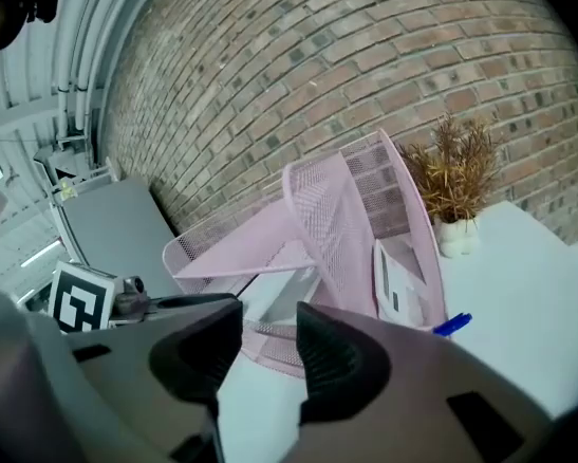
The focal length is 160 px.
Which one is more distant from the lens: the point at (167, 221) or the point at (287, 110)?
the point at (167, 221)
Quick one: depth of the point at (334, 116)? (Unit: inches) Round it.
approx. 14 in
For this photo, is the point at (290, 186) or the point at (277, 308) closer to the camera?
the point at (290, 186)
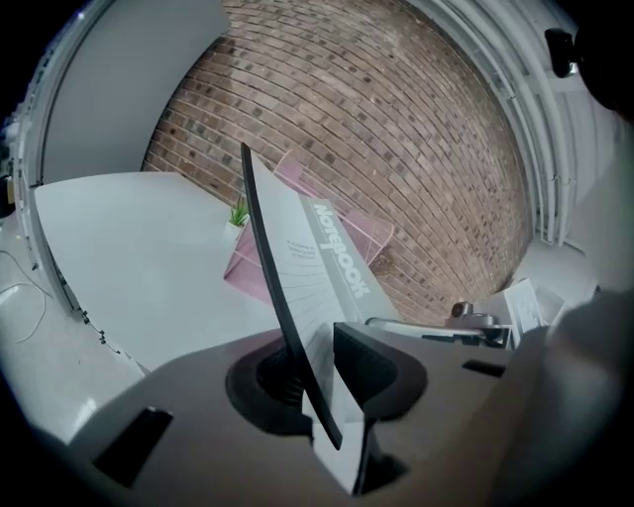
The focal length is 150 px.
Which one is more distant from the lens: the point at (223, 204) or the point at (236, 252)?
the point at (223, 204)
Quick one: depth of the point at (196, 212)? (Unit: inches) Round it.
approx. 15 in
For this photo, is the point at (198, 196) or the point at (392, 198) closer to the camera?
the point at (198, 196)
